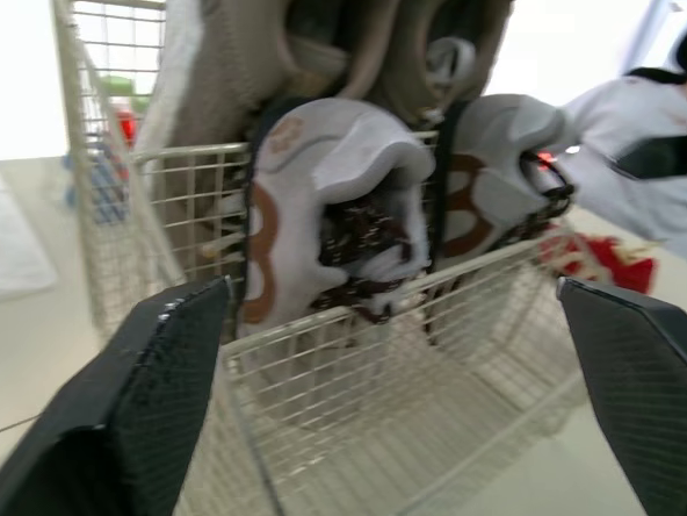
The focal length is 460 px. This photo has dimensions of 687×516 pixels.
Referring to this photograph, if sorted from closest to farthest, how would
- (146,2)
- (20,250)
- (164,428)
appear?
(164,428)
(146,2)
(20,250)

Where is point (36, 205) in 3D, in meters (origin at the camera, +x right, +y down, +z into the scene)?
(-0.311, -0.054, 0.464)

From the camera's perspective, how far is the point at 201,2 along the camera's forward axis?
7.13 inches

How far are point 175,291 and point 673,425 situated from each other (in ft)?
0.271

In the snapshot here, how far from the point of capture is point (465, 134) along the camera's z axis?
25.5 centimetres

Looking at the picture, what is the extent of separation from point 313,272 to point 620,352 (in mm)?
109

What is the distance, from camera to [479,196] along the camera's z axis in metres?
0.249

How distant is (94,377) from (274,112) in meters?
0.144

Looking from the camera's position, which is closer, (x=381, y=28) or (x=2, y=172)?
(x=381, y=28)

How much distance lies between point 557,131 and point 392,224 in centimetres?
13.0

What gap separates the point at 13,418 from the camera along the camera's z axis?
0.278 m

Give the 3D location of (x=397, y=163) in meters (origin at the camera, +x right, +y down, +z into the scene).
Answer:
(0.019, -0.034, 0.162)

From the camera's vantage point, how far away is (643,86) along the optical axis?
1.011m

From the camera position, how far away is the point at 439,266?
11.05 inches

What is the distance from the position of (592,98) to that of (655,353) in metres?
1.239

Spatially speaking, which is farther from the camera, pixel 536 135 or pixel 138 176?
pixel 536 135

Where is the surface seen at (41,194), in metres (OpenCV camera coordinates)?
(-0.317, -0.067, 0.481)

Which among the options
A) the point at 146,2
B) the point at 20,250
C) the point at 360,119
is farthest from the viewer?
the point at 20,250

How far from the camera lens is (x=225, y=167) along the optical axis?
0.690 ft

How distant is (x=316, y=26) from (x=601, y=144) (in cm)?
103.9

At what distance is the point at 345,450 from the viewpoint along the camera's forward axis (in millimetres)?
297

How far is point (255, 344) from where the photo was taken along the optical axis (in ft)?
0.550

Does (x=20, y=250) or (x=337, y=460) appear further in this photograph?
(x=20, y=250)
